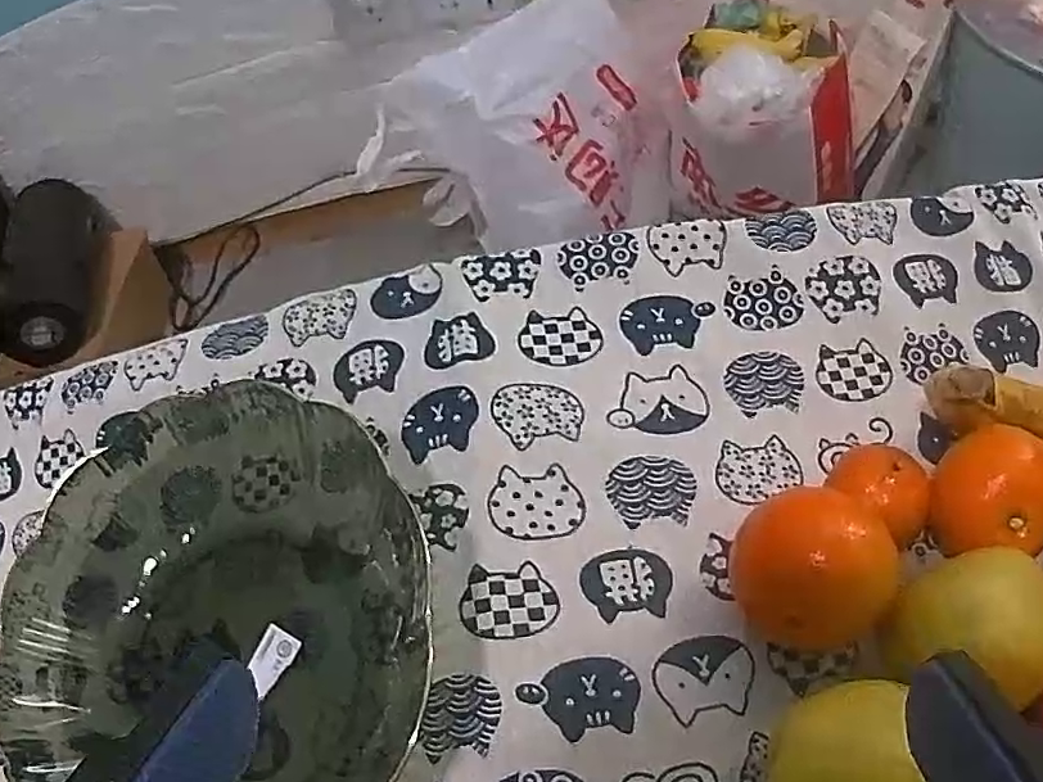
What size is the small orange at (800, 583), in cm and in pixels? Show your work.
True size ≈ 6.2 cm
Endpoints: (762, 635), (859, 504)
Size in pixels = √((859 - 762)² + (635 - 504)²) = 163 px
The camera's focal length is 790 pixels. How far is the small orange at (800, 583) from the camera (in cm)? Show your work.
Distance = focal length × true size / size in pixels = 790 × 6.2 / 163 = 30.0 cm
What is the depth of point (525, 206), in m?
0.768
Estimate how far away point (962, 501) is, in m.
0.301
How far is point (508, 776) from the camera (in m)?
0.275
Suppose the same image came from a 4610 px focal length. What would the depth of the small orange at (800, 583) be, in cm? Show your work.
Distance = focal length × true size / size in pixels = 4610 × 6.2 / 163 = 175.3 cm
